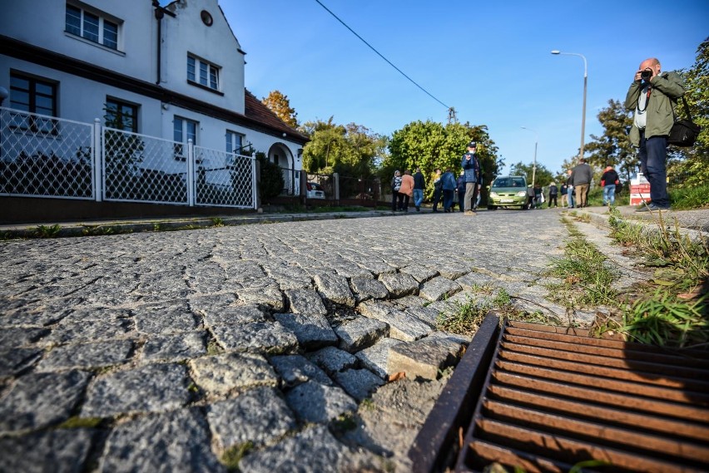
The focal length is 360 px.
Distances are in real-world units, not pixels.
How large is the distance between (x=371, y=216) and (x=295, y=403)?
9899 mm

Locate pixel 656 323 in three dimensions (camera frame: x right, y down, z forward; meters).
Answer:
(1.45, 0.42, 1.73)

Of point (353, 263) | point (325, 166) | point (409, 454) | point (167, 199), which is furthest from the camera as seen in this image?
point (325, 166)

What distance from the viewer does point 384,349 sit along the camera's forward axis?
6.24 feet

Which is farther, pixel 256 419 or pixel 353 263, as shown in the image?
pixel 353 263

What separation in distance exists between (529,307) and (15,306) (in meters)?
2.93

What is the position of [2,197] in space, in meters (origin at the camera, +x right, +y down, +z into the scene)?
(-5.54, -0.62, 5.69)

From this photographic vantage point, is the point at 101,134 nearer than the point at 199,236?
No

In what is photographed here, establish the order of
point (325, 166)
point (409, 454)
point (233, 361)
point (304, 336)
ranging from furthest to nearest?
point (325, 166)
point (304, 336)
point (233, 361)
point (409, 454)

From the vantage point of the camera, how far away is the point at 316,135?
102 feet

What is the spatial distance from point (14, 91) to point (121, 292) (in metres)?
11.4

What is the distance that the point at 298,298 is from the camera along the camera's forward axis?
228cm

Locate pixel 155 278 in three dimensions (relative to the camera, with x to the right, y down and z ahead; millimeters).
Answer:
(-1442, 301, 2609)

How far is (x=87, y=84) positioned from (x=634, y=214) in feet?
45.5

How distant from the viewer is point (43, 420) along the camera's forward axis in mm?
1009

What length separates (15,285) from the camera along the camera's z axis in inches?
90.9

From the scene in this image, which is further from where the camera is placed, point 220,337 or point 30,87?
point 30,87

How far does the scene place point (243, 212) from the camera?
10.2 meters

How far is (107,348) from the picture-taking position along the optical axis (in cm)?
146

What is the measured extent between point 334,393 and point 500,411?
60 cm

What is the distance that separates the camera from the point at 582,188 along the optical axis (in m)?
14.1

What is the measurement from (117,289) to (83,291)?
0.60 feet

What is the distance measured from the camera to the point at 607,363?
5.04 ft
